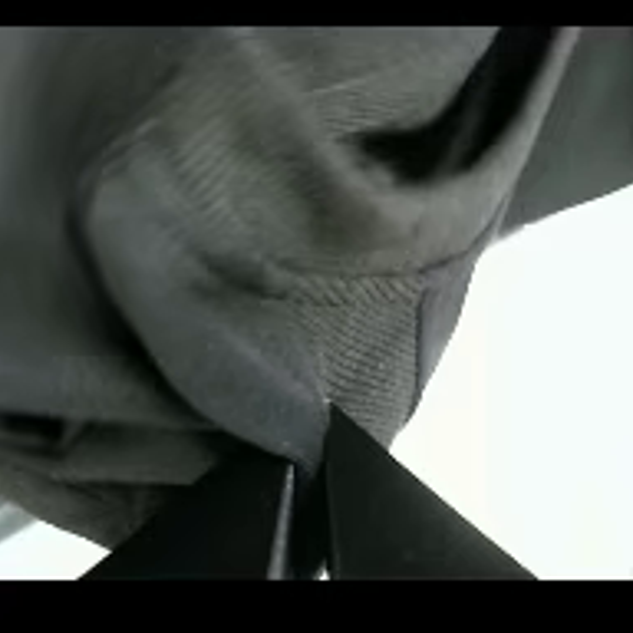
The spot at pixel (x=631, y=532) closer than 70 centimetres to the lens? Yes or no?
yes
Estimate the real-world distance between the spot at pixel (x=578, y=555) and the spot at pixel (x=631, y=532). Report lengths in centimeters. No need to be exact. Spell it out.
three centimetres
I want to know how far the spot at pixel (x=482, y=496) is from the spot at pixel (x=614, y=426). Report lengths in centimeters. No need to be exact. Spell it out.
seven centimetres
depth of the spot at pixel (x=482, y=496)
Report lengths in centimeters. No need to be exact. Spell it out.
thirty-one centimetres
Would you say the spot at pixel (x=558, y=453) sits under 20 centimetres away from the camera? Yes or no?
no
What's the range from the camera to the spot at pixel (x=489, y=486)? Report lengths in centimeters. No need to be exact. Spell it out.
thirty-one centimetres
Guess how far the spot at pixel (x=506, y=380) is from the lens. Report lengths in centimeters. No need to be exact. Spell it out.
thirty centimetres
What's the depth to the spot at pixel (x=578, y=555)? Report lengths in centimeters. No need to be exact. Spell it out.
thirty-three centimetres
